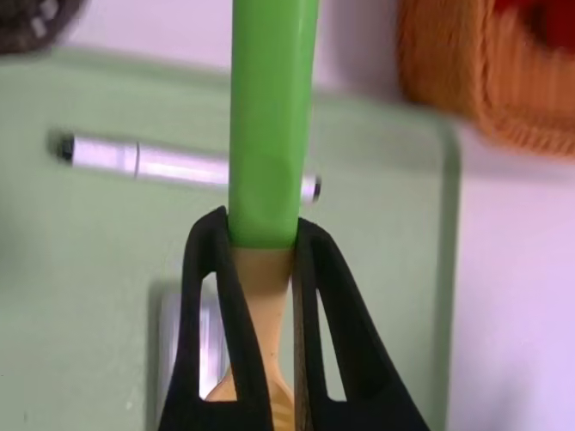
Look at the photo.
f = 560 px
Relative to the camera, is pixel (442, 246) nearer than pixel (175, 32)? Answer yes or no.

no

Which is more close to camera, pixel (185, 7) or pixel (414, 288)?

pixel (185, 7)

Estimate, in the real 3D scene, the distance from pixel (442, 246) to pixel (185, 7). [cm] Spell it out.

twenty-five centimetres

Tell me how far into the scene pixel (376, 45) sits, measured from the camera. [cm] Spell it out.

thirty-nine centimetres

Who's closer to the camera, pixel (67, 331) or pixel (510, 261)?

pixel (67, 331)

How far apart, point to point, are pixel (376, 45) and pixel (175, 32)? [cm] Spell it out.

fifteen centimetres

